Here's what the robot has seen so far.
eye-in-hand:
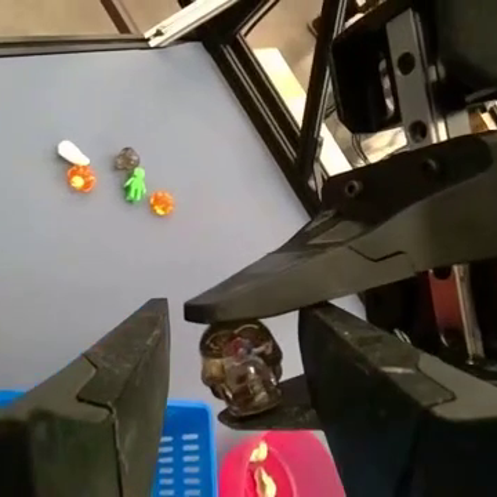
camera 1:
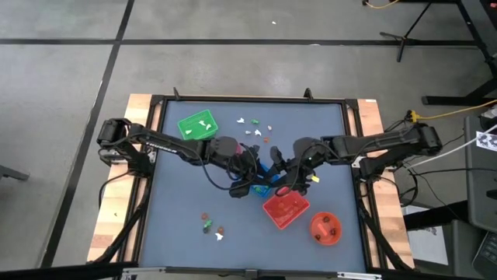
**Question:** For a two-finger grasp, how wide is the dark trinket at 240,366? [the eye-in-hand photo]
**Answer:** 0.018 m wide.

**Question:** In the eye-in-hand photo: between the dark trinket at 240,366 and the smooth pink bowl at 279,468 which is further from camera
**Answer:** The more distant is the smooth pink bowl.

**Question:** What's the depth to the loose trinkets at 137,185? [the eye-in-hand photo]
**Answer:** It's roughly 0.420 m from the lens.

